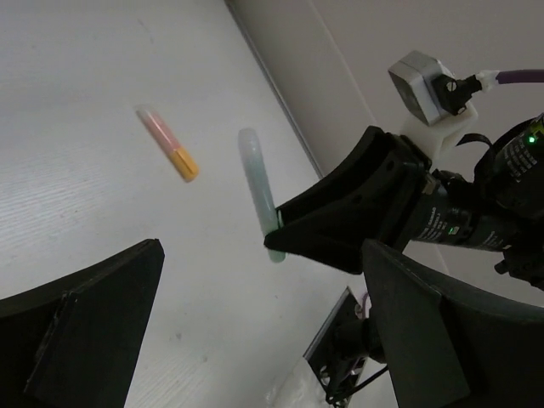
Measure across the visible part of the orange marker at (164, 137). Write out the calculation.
True span ≈ 12.4 cm
Opposite edges: (140, 105), (194, 177)
Apparent span = √((194 - 140)² + (177 - 105)²) = 90 px
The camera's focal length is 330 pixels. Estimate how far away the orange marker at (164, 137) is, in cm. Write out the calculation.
Distance = focal length × true span / apparent span = 330 × 12.4 / 90 = 45.5 cm
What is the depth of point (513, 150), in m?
0.224
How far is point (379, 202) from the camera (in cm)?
23.7
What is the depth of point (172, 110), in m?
0.501
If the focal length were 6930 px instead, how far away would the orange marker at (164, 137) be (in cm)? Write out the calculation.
Distance = focal length × true span / apparent span = 6930 × 12.4 / 90 = 954.8 cm
